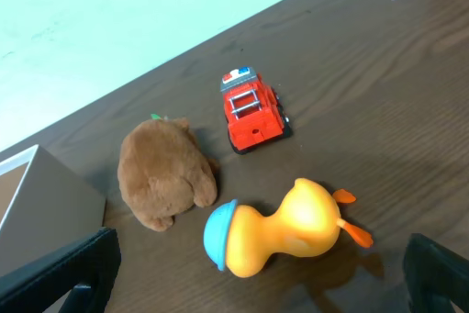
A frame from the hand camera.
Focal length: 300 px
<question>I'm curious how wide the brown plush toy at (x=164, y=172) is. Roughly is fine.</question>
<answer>0.08 m</answer>
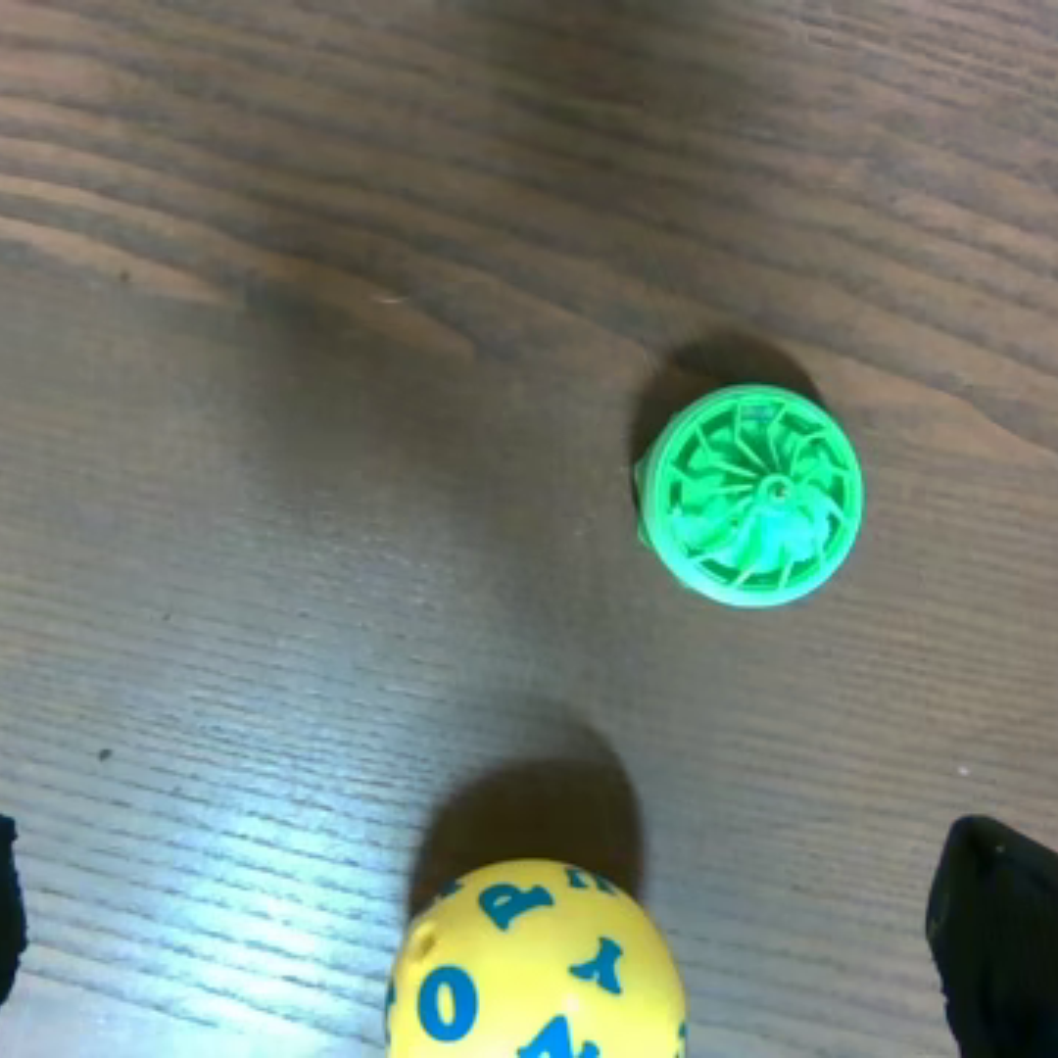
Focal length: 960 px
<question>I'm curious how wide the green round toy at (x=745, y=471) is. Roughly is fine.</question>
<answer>0.05 m</answer>
